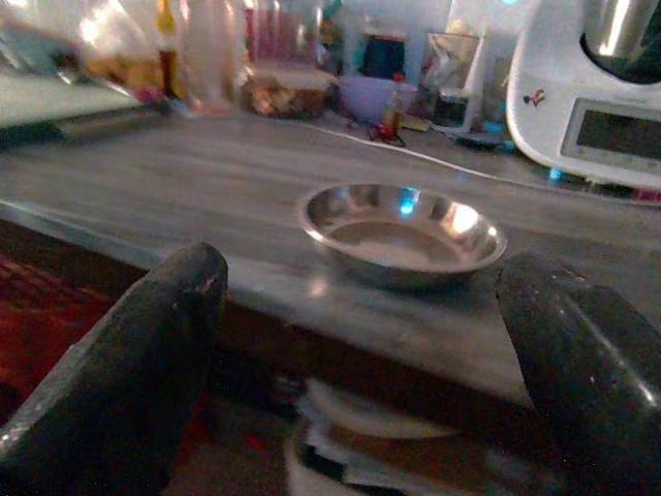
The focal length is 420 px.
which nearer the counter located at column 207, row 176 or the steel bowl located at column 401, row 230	the steel bowl
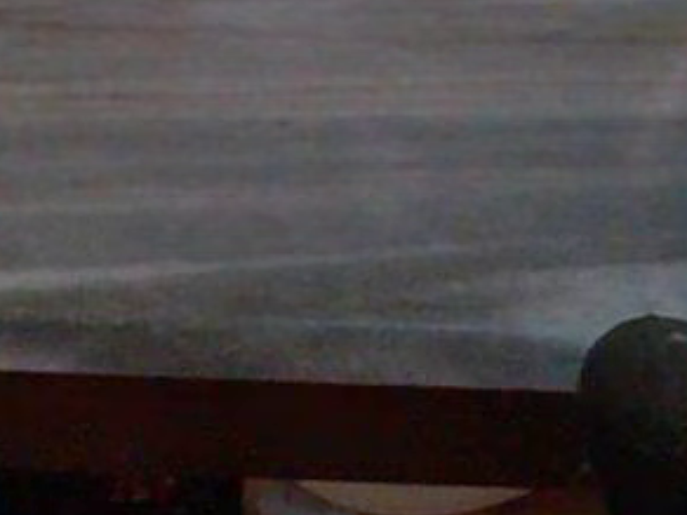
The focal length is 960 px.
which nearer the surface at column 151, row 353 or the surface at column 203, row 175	the surface at column 151, row 353
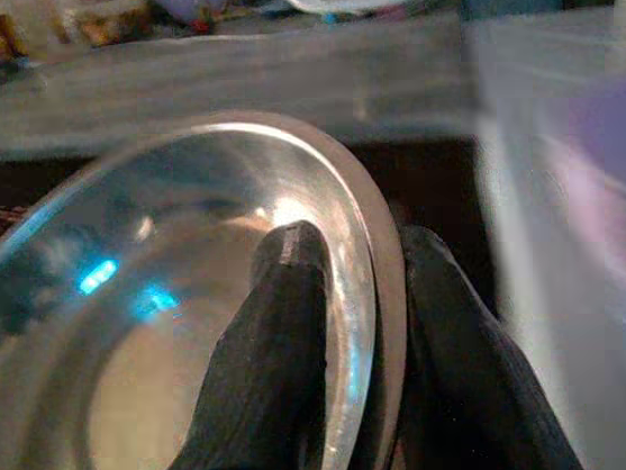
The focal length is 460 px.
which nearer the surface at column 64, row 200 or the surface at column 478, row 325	the surface at column 478, row 325
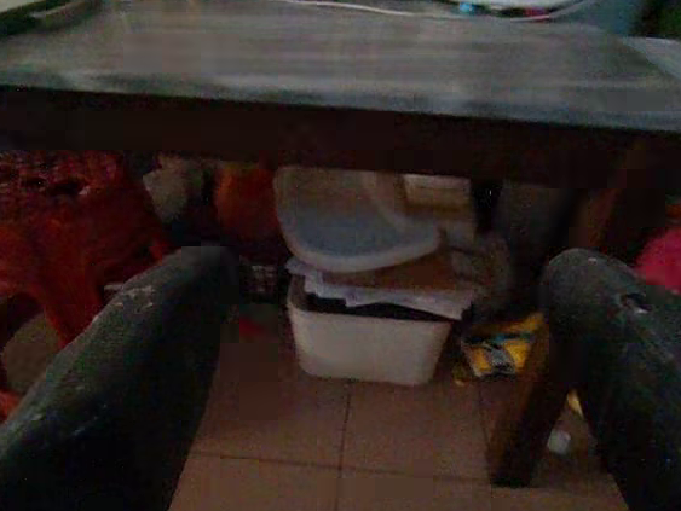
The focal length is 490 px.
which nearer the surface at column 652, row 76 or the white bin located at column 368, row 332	the surface at column 652, row 76
